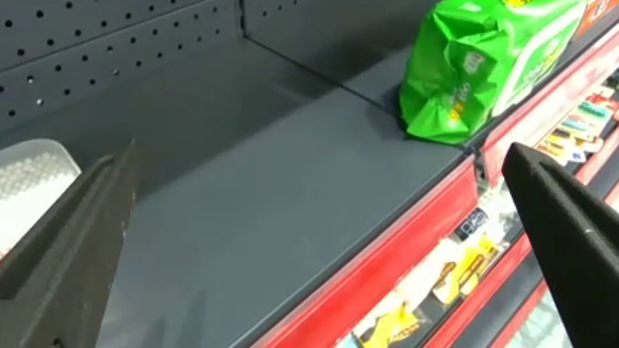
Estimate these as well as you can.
- Pick the nearer of pixel <515, 244> and pixel <149, 191>. Reply in plain English.
- That would be pixel <149, 191>.
- Guess how far pixel <237, 204> is from the lens. Roughly is fine. Reply in plain English.
- 14 in from the camera.
- How far is the shelf at pixel <262, 185> from me, looking through this camera? Roughly is fine. Reply in plain English.
- Maybe 14 in.
- Pixel <211, 252> and pixel <10, 295>: which is further from the camera? Reply in plain English.
- Pixel <211, 252> is further away.
- How far back is pixel <364, 129> relative to pixel <179, 325>, as seen by the camera? Roughly is fine. Reply in plain English.
- Roughly 5 in farther from the camera.
- Can you estimate how far pixel <364, 129> is from the shelf at pixel <262, 185>? Roughly is fine. Reply in plain English.
- That's roughly 4 in.
- distance pixel <10, 295> and pixel <237, 204>
Roughly is fine. Reply in plain English.
- 11 in
